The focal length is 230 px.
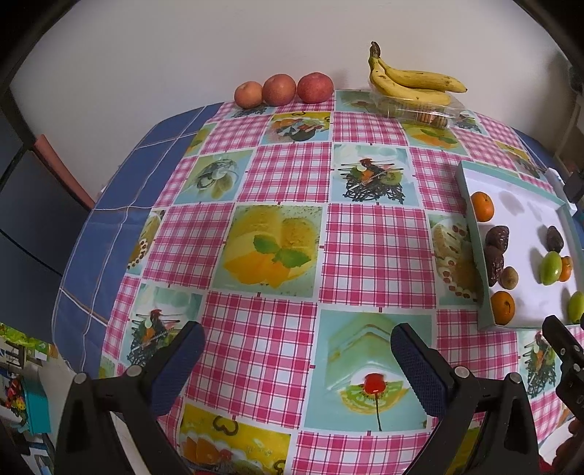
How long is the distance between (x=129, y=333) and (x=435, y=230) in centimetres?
40.8

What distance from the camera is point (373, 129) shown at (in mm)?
319

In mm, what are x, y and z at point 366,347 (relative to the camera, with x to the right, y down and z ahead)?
(65, 83, 187)

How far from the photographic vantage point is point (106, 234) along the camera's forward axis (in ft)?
1.075

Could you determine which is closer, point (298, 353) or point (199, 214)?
point (298, 353)

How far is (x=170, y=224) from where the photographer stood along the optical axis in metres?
0.298

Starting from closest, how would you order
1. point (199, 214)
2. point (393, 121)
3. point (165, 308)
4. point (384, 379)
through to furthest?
point (384, 379), point (165, 308), point (199, 214), point (393, 121)

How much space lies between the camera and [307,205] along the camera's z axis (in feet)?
0.890

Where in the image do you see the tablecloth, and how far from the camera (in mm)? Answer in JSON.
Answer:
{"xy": [270, 175], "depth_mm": 307}

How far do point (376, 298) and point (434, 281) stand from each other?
6.9 cm

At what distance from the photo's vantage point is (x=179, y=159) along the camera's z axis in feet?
1.246

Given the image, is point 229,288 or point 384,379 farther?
point 229,288

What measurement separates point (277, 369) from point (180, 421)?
0.419 ft

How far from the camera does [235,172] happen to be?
32.3cm

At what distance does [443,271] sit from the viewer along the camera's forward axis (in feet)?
0.679

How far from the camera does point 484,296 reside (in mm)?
166

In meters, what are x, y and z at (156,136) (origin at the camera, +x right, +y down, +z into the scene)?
(-0.399, -0.347, 0.483)

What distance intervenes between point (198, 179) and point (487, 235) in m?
0.427
